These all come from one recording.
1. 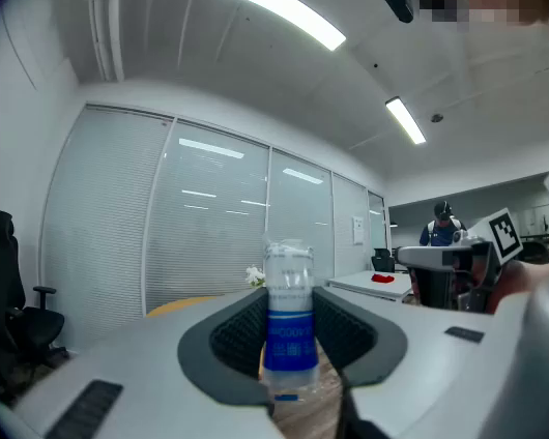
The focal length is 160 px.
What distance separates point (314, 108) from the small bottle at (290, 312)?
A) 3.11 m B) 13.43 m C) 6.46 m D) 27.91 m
A
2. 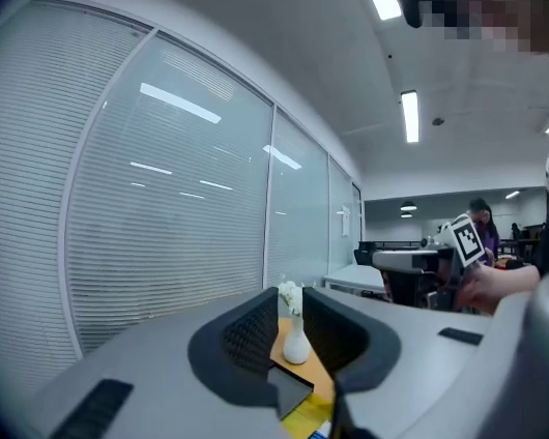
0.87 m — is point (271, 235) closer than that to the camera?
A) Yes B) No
B
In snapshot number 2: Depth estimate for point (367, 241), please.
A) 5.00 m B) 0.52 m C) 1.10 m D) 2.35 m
D
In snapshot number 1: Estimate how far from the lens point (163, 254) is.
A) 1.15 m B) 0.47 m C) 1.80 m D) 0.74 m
A
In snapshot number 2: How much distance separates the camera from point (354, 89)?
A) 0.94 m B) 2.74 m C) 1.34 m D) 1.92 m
D
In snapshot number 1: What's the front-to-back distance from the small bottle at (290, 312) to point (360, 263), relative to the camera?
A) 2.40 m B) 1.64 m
A
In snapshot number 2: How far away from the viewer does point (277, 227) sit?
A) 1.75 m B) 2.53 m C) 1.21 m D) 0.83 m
C
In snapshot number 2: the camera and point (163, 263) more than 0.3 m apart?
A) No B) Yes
B
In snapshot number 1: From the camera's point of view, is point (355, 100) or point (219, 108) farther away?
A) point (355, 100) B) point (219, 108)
A
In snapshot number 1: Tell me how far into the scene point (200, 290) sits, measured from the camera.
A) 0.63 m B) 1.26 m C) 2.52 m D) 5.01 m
B
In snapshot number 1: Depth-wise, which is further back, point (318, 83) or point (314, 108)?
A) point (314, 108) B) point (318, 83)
A
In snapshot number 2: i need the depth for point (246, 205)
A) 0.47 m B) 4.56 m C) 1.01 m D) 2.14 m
C
